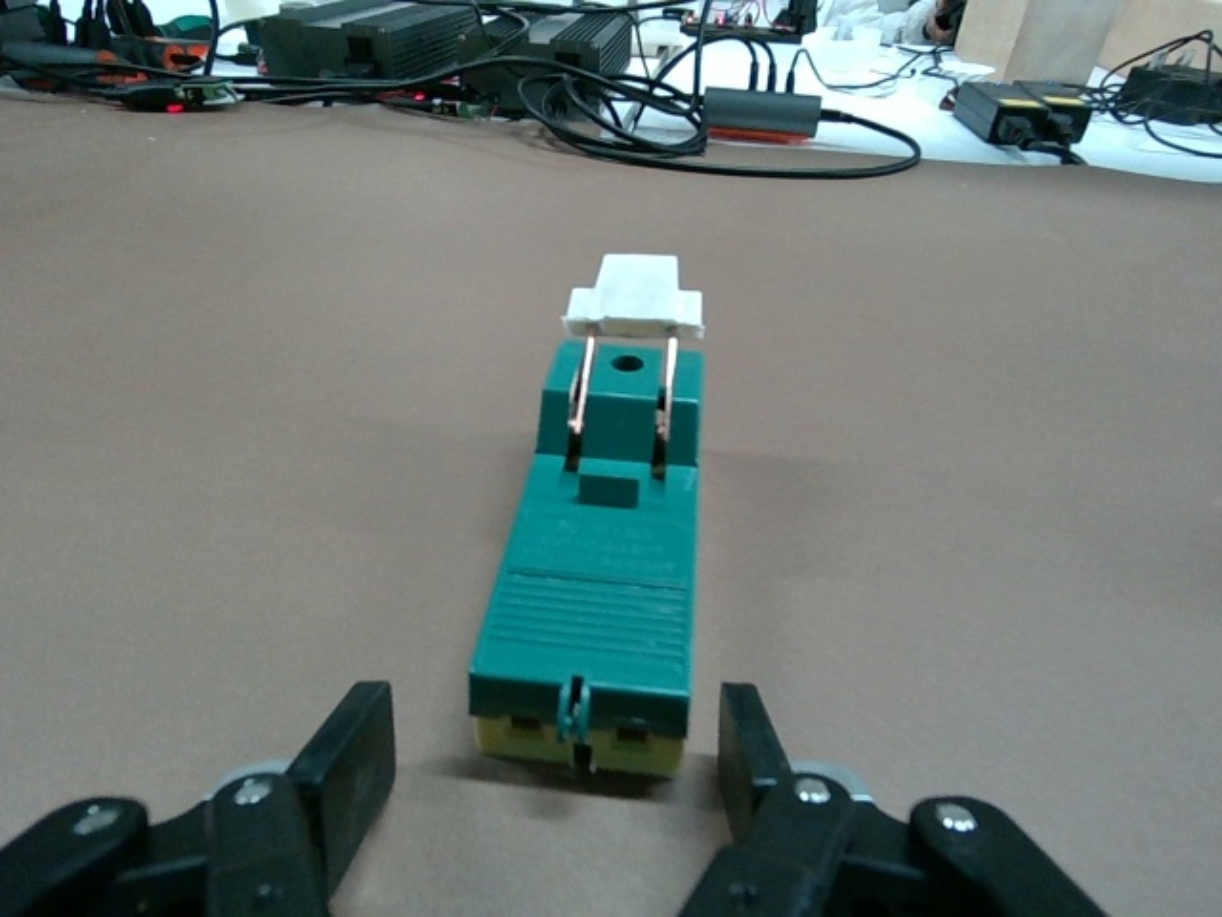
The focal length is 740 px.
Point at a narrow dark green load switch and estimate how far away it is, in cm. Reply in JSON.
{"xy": [583, 650], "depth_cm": 14.5}
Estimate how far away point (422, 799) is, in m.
0.149
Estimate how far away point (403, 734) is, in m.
0.161
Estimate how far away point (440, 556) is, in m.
0.204
